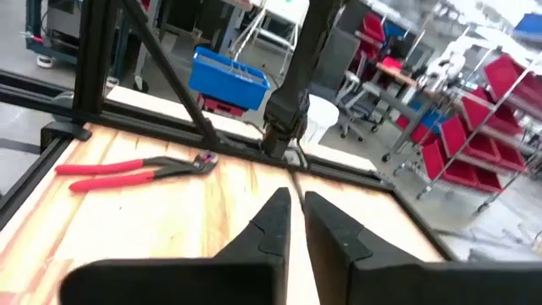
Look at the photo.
Operator: the pliers at pixel <123, 180> vs point <461, 102>, which is further away
Robot: I think point <461, 102>.
Operator: How far is the pliers at pixel <123, 180> to point <53, 150>?
Robot: Best guess: 0.11 meters.
Operator: Camera distance of point <53, 150>?
Robot: That's 0.39 meters.
